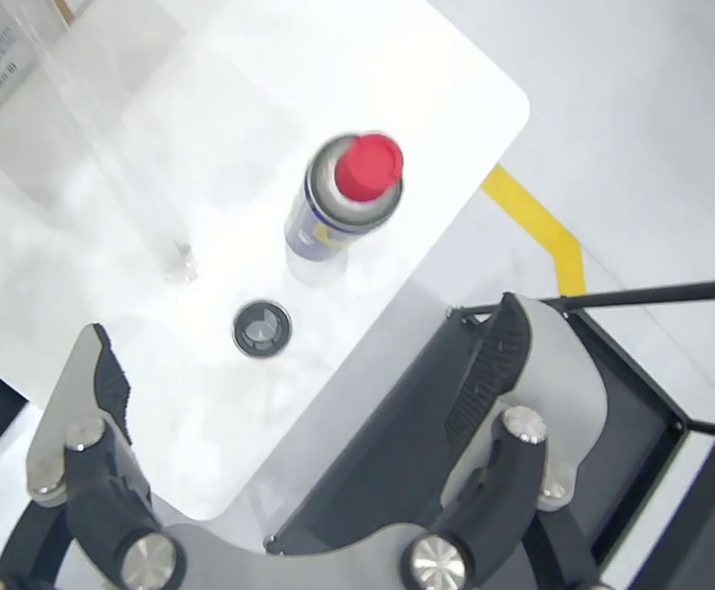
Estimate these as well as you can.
What depth does the camera see pixel x=437, y=373 at in cm?

103.4 centimetres

How far apart are the cylinder at x=261, y=329 and the spray can at x=345, y=198 in real space, point to point in cm?

18.2 centimetres

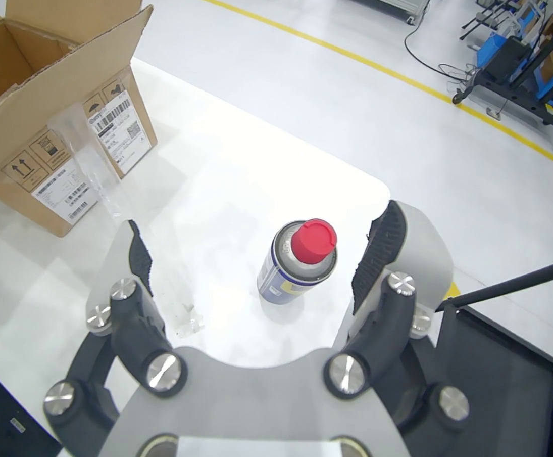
What depth does the camera see pixel x=290, y=310 at in cm?

36.4 centimetres

How far apart are the spray can at x=299, y=264 and pixel x=416, y=2 in real space, point to point in cm?

340.0 centimetres

